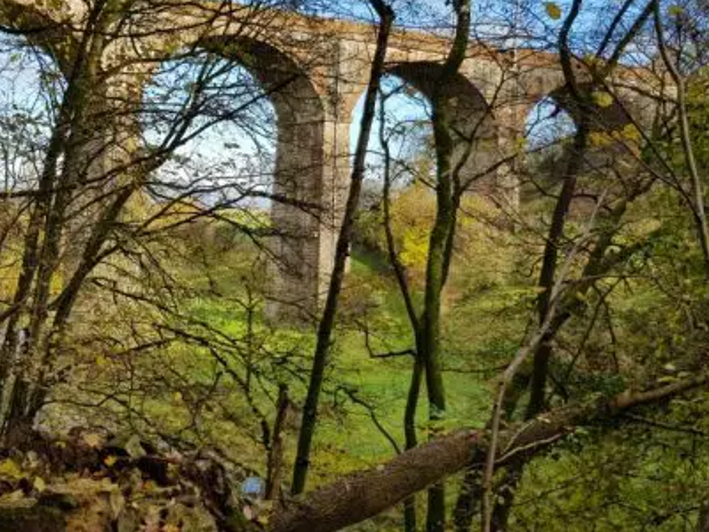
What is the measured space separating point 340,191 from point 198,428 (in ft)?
10.4

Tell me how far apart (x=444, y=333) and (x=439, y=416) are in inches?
168

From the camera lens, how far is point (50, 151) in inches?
294

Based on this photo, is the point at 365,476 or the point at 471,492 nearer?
the point at 365,476

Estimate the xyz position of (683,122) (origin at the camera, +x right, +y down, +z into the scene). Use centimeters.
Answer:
(97, -43, 248)

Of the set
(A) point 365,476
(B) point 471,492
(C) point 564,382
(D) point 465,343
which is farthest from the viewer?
(D) point 465,343

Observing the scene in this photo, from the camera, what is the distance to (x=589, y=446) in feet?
22.8

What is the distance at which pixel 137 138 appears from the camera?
7945mm

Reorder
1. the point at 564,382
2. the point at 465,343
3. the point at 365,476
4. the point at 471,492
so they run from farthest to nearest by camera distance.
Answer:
the point at 465,343 → the point at 564,382 → the point at 471,492 → the point at 365,476

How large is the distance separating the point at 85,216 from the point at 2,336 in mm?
1575

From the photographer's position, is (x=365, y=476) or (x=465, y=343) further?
(x=465, y=343)

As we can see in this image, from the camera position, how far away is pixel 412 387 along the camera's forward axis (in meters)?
8.85

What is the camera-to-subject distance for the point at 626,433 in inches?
279

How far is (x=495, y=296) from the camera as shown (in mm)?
11476

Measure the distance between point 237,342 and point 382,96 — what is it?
2.96m

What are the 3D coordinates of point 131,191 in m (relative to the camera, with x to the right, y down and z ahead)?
(-2.26, -0.75, 7.74)

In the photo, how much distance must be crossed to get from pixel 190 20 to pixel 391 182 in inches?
110

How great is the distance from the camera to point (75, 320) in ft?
26.3

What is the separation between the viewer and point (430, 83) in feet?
28.3

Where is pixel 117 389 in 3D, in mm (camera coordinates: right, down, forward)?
(-2358, 1234, 7610)

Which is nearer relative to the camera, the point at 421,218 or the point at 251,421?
the point at 251,421

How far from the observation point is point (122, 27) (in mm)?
7783

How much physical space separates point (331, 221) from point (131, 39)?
287 centimetres
